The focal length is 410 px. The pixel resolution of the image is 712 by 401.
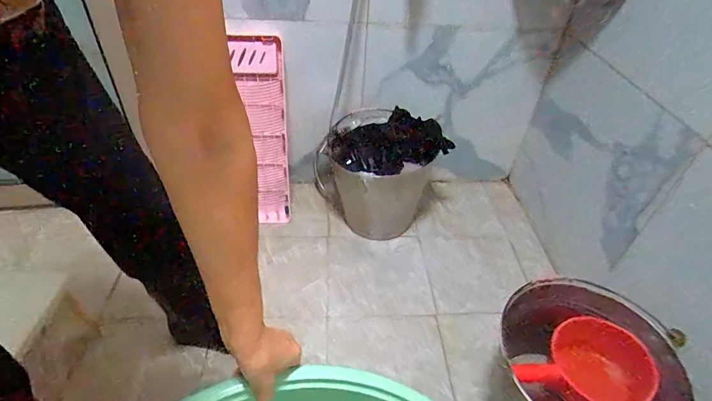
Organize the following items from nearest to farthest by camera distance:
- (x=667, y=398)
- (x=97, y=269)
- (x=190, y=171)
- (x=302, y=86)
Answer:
(x=190, y=171)
(x=667, y=398)
(x=97, y=269)
(x=302, y=86)

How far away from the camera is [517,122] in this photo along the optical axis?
124.8 cm

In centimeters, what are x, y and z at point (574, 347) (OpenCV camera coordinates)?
(46.4, 31.1, 86.0)

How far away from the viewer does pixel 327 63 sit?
1140 millimetres

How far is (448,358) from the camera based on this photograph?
1.050 m

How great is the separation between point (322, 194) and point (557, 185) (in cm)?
73.7

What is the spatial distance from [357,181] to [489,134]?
0.484 metres

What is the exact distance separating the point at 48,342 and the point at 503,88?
55.24 inches

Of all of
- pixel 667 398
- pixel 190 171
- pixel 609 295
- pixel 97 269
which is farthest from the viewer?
pixel 97 269

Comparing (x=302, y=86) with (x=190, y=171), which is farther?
(x=302, y=86)

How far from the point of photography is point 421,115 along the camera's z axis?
1.282 m

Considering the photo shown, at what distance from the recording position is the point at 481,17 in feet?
3.555

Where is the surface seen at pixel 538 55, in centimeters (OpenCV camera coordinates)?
(50.0, -39.6, 111.0)

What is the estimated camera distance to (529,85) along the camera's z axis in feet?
3.871

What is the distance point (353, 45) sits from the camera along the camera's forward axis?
113.3 cm

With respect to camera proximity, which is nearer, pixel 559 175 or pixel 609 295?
pixel 609 295

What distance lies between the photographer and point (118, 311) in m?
1.026

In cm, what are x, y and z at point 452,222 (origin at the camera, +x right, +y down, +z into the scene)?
(33.1, 7.6, 139.8)

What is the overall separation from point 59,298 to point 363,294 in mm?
773

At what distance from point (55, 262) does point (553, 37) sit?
54.69 inches

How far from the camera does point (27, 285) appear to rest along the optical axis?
0.973m

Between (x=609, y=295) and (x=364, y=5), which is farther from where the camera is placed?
(x=364, y=5)

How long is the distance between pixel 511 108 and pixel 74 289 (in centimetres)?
132.9
